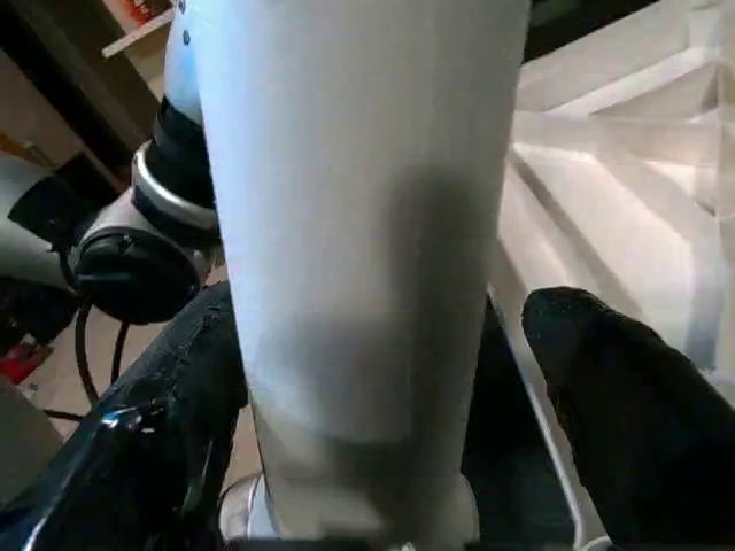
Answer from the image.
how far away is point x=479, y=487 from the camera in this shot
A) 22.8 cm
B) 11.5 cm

A) 22.8 cm

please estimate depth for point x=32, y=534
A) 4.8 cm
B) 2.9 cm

A) 4.8 cm

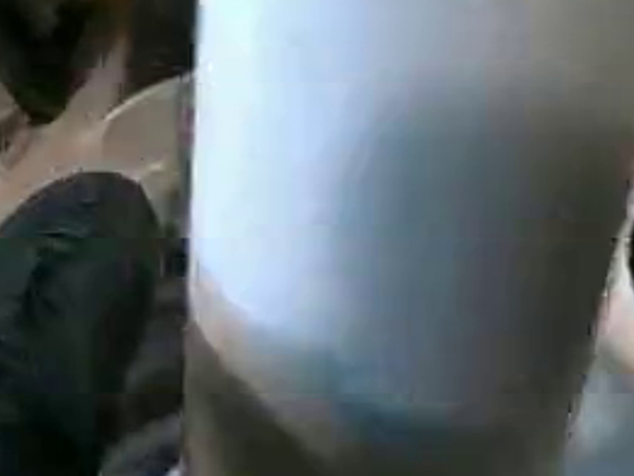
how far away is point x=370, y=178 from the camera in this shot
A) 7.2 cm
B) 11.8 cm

A) 7.2 cm

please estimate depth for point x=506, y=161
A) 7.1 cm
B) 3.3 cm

A) 7.1 cm

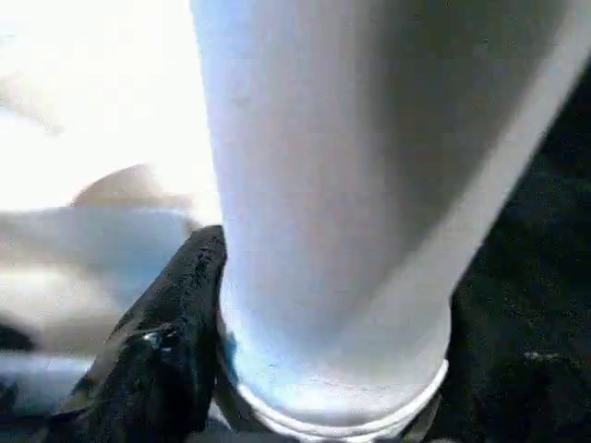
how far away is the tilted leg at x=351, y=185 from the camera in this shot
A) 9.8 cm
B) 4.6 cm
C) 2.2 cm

B) 4.6 cm

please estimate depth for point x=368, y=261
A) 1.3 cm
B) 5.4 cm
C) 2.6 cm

B) 5.4 cm

